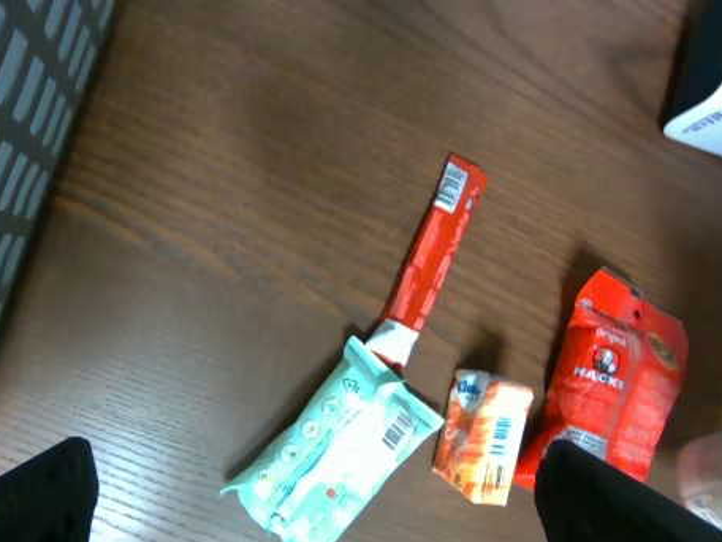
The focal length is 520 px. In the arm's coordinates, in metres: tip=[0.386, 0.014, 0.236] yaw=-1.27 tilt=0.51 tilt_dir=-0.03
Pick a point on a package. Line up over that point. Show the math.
Package: pixel (616, 379)
Going straight down, the gripper lands at: (241, 346)
Gap right in the image ≈ 0.239 m
Gap up in the image ≈ -0.017 m
Image right, in the arm's axes = (cos(yaw), sin(yaw)) = (cos(-1.27), sin(-1.27)) = (0.296, -0.955)
Image up, in the arm's axes = (-sin(yaw), cos(yaw)) = (0.955, 0.296)
Move = gap right * image right + gap up * image up = 0.239 * (0.296, -0.955) + (-0.017) * (0.955, 0.296) = (0.055, -0.233) m
New position = tip + move = (0.386, 0.014) + (0.055, -0.233) = (0.441, -0.219) m
Length of the move = sqrt(0.055^2 + (-0.233)^2) = 0.239 m
Already lined up (within 0.02 m)? 0.239 >= 0.02, so no
